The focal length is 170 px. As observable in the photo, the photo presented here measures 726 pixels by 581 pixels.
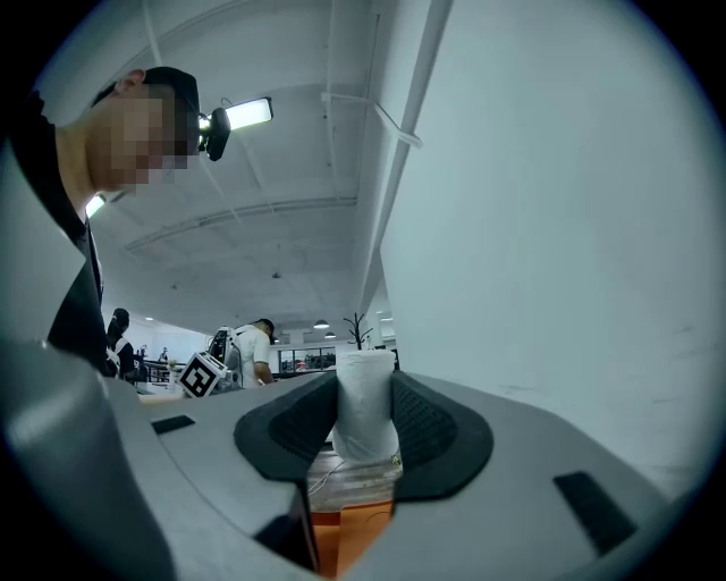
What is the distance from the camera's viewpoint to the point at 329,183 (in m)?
2.234

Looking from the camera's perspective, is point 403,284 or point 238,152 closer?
point 403,284

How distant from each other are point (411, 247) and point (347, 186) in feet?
6.446

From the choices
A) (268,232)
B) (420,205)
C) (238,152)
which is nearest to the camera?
(420,205)

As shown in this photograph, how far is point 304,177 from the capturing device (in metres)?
2.085

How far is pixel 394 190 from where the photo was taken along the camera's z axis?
1027 mm

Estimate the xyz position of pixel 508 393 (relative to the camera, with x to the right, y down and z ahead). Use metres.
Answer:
(0.366, 0.267, 0.319)

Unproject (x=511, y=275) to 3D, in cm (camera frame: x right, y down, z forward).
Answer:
(34.3, -3.2, 33.1)

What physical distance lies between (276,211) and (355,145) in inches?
60.75

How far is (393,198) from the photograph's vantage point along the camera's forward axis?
1.088 meters

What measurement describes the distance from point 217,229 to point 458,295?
400.2 cm

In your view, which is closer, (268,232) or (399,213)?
(399,213)

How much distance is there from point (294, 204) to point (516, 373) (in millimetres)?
2977

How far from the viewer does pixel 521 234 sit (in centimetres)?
28.9

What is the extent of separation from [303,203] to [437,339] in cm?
265.3

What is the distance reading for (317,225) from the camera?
3112 mm

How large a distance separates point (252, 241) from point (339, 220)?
1.889 metres

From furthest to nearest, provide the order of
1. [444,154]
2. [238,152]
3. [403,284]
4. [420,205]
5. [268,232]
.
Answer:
[268,232]
[238,152]
[403,284]
[420,205]
[444,154]

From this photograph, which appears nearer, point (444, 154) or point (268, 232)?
point (444, 154)

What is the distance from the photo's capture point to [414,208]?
80.6 centimetres

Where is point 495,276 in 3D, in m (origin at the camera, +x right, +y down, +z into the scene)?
(0.336, -0.032, 0.381)

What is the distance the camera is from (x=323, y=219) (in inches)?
118.31

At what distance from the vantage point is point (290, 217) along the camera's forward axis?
2.812 meters
